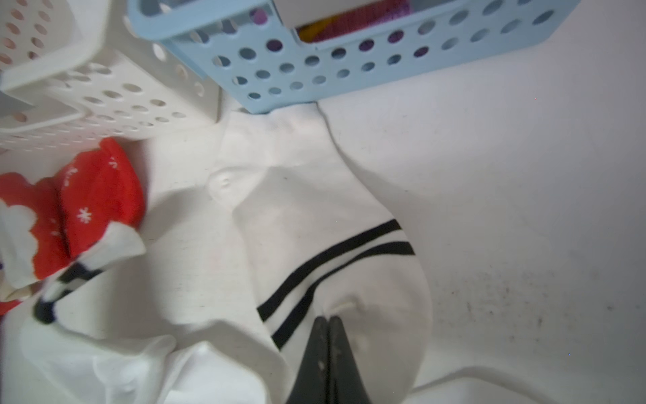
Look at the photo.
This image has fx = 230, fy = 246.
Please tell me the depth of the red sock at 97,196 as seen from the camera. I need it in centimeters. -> Looks like 17.9 centimetres.
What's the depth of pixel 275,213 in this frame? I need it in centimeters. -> The depth is 14.9 centimetres.
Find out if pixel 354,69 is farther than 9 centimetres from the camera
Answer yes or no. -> Yes
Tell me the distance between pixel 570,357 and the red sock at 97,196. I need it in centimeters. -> They're about 31.4 centimetres apart.
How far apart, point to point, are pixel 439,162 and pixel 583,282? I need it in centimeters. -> I get 8.7 centimetres.
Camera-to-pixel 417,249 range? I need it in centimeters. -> Estimated at 13.1 centimetres.
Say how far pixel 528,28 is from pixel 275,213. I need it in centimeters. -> Roughly 17.1 centimetres.
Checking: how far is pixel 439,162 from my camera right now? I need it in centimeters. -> 13.6 centimetres.
